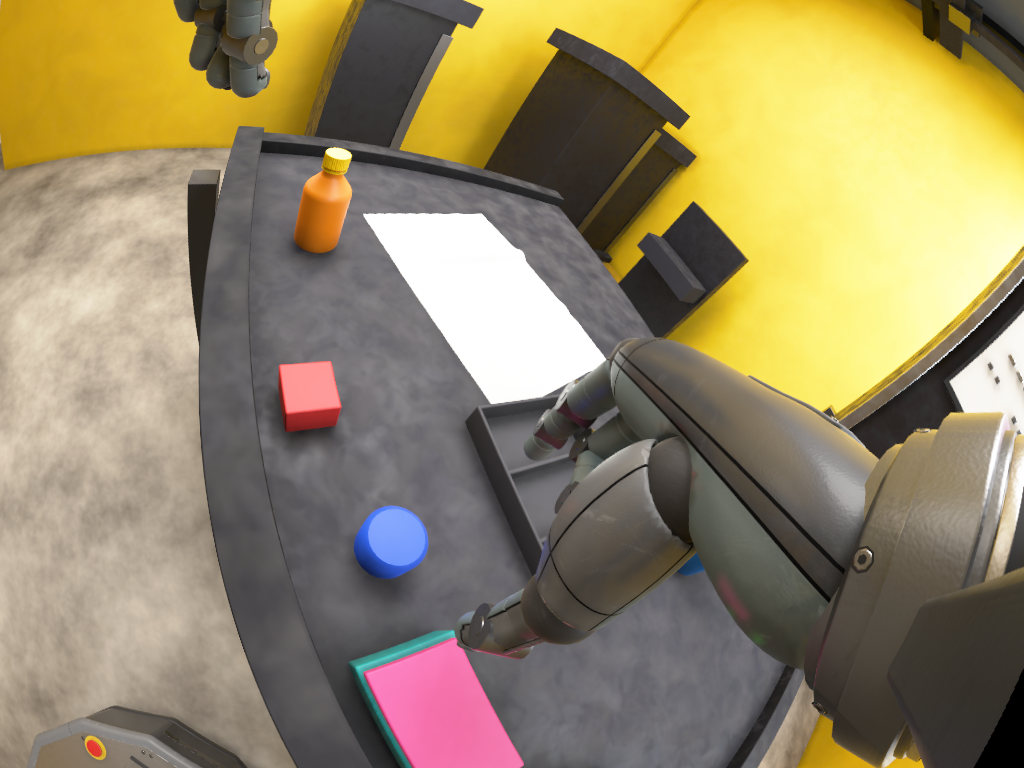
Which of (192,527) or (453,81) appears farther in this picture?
(453,81)

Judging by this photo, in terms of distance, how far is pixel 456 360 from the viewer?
0.46 meters

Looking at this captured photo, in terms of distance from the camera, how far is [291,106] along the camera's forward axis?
1.49m

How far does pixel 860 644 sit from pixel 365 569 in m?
0.32

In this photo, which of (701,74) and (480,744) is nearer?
(480,744)

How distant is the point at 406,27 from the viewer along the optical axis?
1.00 meters

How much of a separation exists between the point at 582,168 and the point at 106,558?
2.31m

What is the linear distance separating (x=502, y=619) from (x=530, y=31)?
2.59 m

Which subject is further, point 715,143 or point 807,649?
point 715,143

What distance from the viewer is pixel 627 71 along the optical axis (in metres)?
1.21

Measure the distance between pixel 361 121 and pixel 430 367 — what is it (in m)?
1.47

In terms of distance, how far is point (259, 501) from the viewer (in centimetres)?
23.4

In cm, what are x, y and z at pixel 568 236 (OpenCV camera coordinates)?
(13.0, -33.9, 85.3)

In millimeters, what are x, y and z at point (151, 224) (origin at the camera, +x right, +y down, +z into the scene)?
(-1467, -649, 1020)

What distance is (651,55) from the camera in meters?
1.94

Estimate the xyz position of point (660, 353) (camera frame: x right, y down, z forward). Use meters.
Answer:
(0.045, -0.009, 0.113)

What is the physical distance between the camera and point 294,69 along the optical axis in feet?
4.30

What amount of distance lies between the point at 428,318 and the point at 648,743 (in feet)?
1.86

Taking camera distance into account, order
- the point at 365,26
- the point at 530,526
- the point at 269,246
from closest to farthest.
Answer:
the point at 530,526 < the point at 269,246 < the point at 365,26

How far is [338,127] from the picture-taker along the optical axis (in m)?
1.26

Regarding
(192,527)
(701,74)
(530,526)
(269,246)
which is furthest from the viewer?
(701,74)

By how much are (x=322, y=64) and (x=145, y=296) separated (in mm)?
1440

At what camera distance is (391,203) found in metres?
0.58
